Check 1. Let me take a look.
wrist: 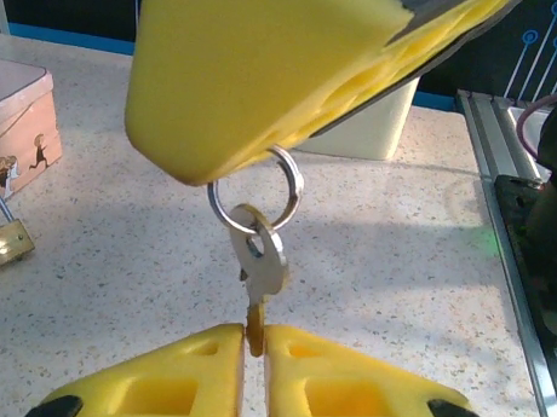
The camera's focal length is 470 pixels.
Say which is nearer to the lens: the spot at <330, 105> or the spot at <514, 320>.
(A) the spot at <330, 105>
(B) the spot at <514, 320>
(A)

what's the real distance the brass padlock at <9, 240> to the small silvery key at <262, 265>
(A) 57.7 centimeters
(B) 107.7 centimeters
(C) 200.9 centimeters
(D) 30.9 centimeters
(D)

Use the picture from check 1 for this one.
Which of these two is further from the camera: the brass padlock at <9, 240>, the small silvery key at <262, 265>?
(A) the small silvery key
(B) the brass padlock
(B)

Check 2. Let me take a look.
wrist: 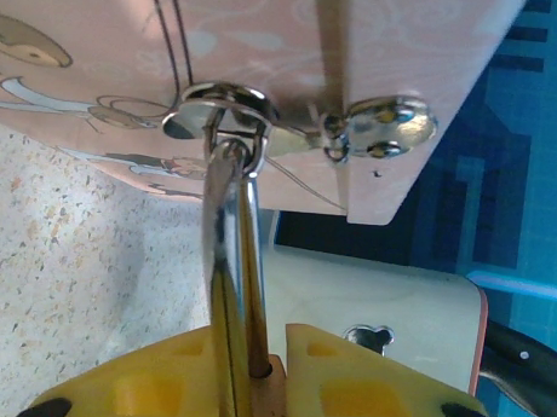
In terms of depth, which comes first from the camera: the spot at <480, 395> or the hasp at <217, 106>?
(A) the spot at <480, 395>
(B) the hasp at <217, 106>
(B)

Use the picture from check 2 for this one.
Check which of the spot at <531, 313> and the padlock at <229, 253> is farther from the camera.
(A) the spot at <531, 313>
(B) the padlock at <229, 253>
(A)

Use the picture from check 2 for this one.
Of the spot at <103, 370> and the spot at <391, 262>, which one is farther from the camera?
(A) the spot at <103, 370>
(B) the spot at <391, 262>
(B)

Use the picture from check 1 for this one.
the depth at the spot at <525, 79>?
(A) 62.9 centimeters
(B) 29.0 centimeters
(A)

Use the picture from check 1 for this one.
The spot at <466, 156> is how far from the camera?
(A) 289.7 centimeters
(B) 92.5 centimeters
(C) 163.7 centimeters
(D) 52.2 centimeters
(D)

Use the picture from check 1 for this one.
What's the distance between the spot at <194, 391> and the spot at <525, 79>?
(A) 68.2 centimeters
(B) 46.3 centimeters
(A)

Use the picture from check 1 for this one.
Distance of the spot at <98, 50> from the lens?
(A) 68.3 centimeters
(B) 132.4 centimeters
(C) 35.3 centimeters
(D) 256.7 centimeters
(A)

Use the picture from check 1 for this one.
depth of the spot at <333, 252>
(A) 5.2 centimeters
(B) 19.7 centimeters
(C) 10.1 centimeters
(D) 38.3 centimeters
(D)

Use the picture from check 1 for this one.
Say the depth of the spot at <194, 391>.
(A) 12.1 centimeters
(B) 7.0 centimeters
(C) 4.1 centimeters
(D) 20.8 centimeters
(B)

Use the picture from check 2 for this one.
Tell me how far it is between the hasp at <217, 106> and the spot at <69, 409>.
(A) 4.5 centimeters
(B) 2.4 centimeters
(A)

